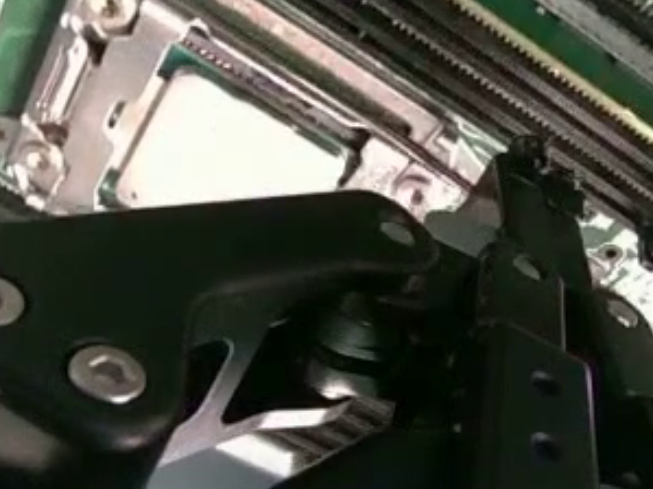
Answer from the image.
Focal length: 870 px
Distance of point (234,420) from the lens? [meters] 0.103 m
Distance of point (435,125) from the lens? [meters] 0.173 m
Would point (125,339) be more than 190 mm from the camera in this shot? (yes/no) no
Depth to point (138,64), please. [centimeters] 17.4 cm
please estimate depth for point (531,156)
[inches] 5.7 in
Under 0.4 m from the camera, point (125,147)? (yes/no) yes
